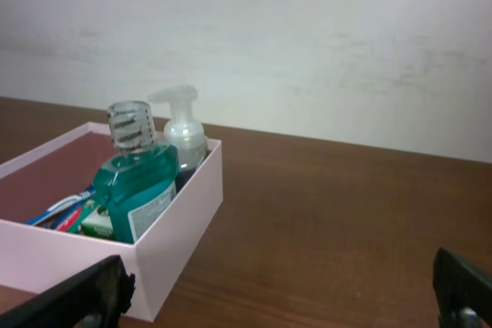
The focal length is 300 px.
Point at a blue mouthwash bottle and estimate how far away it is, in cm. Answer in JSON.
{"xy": [134, 182], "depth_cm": 23.5}
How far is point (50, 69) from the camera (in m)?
0.695
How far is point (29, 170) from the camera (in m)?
0.324
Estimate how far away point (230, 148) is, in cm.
56.4
